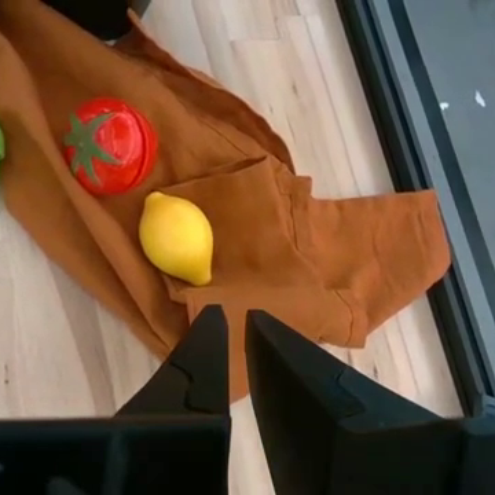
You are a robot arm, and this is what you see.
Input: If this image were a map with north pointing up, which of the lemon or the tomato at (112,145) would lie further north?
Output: the tomato
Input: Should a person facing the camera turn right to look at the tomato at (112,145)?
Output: yes
